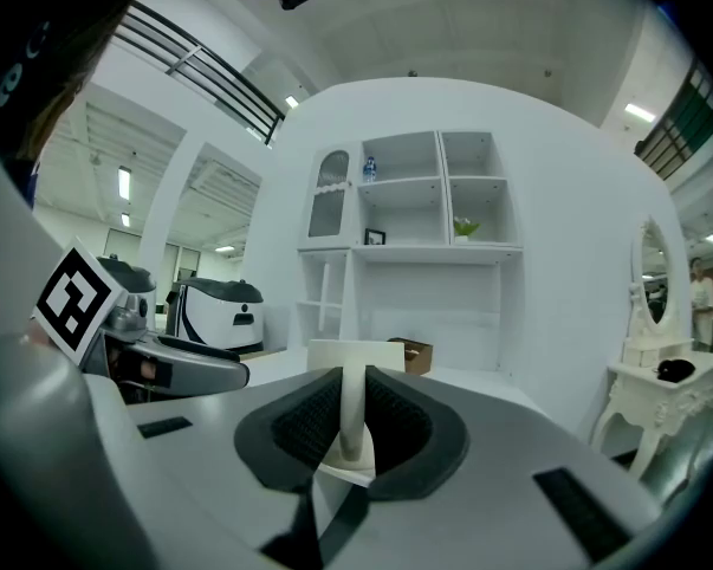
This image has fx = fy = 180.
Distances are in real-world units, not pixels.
The straight-line distance between pixel (195, 305) and pixel (343, 134) is 169.9 centimetres.
Of pixel (441, 310) and pixel (233, 170), the one sitting further away is pixel (233, 170).
The range from the camera to pixel (364, 122) is 117.4 centimetres.
